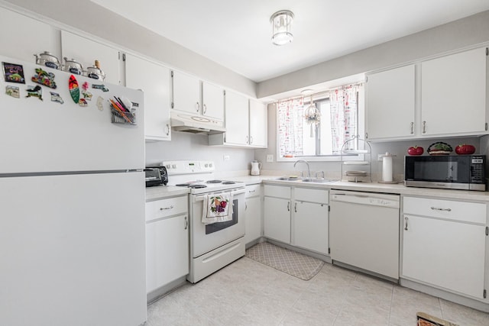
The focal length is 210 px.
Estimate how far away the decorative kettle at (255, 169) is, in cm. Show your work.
Edge pixels: (255, 160), (255, 175)
Actual size ~ 27.9 cm
Size in pixels = 175 - 160 = 15 px
Depth = focal length * actual size / size in pixels = 210 * 27.9 / 15 = 390.6 cm
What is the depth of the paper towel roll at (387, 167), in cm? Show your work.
Edge pixels: (387, 152), (387, 182)
Actual size ~ 35.0 cm
Size in pixels = 182 - 152 = 30 px
Depth = focal length * actual size / size in pixels = 210 * 35.0 / 30 = 245.0 cm
